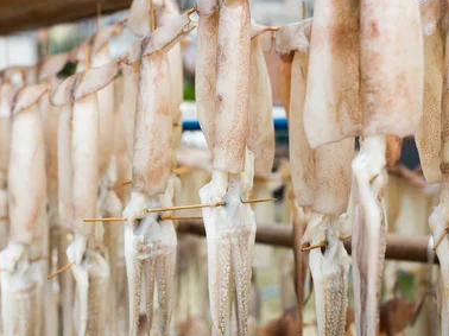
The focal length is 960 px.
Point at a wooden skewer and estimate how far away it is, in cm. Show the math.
Pixel: (184, 207)
Edges: (145, 210), (223, 203)
Size in pixels = sqrt((223 - 145)^2 + (210 - 203)^2) = 78 px
Actual size ≈ 8.2 cm
Distance from the camera = focal length * actual size / size in pixels = 960 * 8.2 / 78 = 100.9 cm
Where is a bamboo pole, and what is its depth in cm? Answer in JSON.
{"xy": [393, 247], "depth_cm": 126.6}
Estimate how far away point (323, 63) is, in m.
0.88
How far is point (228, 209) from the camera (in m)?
0.98
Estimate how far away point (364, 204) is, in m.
0.85
